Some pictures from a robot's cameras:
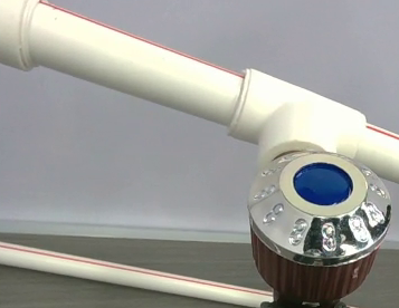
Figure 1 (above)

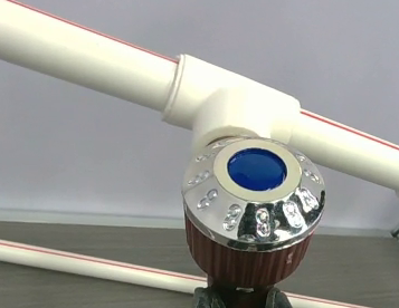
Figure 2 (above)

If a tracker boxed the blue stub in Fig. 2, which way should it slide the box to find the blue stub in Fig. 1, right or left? right
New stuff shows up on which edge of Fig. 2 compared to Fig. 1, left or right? right
